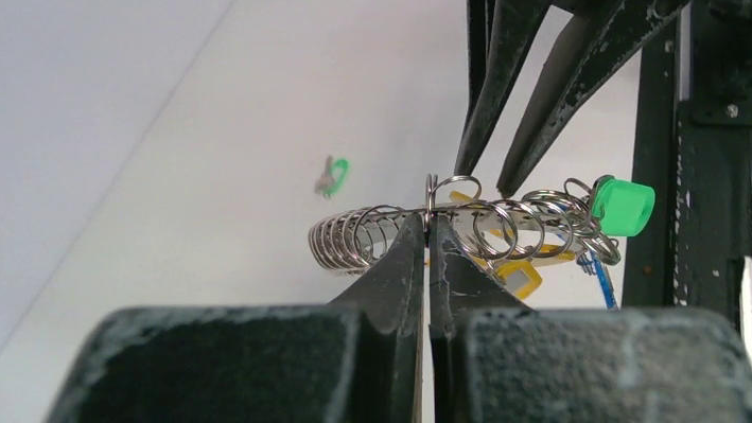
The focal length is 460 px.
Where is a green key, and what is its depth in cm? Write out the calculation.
Pixel: (626, 199)
Opposite edges: (616, 235), (627, 181)
Size in pixels = √((627 - 616)² + (235 - 181)²) = 55 px
Actual size ≈ 2.0 cm
Distance = focal length · actual size / size in pixels = 460 · 2.0 / 55 = 16.7 cm
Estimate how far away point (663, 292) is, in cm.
39.3
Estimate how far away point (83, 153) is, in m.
0.628
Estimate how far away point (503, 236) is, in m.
0.148
